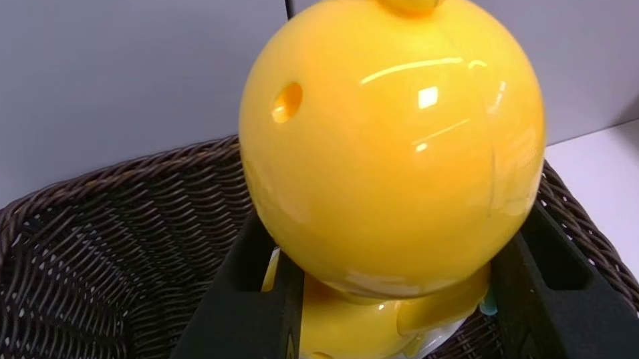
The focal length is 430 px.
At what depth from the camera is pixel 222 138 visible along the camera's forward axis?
256 millimetres

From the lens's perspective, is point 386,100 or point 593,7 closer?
point 386,100

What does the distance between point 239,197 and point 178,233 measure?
0.046 m

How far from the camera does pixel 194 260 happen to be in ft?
0.991

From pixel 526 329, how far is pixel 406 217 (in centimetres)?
4.2

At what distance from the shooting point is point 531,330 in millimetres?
85

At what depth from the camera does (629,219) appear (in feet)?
1.078

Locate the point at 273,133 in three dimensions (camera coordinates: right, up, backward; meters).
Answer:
(-0.008, 0.008, -0.077)

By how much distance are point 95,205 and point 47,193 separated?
0.93 inches

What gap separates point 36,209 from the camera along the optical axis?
0.236 metres

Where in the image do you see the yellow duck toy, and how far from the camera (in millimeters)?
[394,145], 69 millimeters

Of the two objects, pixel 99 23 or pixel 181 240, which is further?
pixel 181 240

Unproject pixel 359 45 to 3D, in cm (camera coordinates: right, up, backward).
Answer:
(0.7, 2.3, -7.4)

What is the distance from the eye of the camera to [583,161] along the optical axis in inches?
14.57

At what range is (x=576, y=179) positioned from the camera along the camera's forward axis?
1.175 feet

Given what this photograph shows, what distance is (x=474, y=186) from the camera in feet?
0.234

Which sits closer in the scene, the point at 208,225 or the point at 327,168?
the point at 327,168

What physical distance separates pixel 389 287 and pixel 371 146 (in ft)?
0.090
